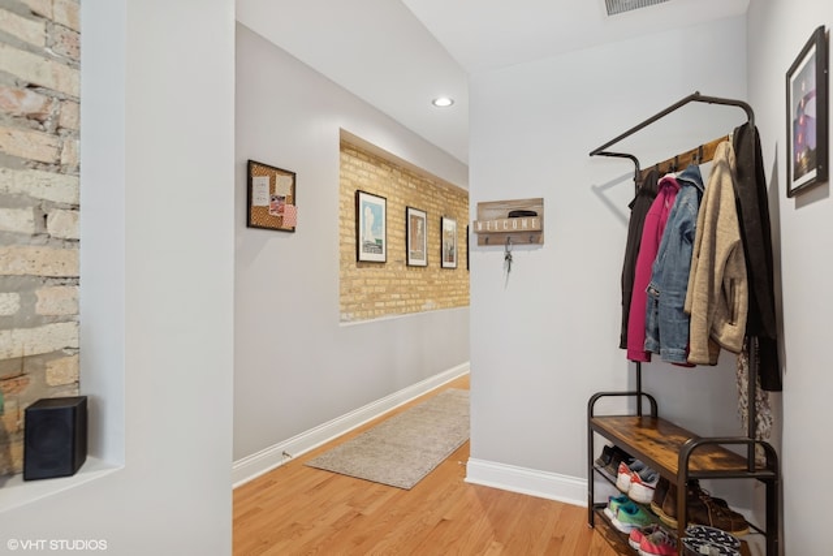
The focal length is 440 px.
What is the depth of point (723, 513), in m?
1.624
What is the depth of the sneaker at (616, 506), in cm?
198.9
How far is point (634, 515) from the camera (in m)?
1.898
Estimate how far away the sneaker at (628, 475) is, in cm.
189.9
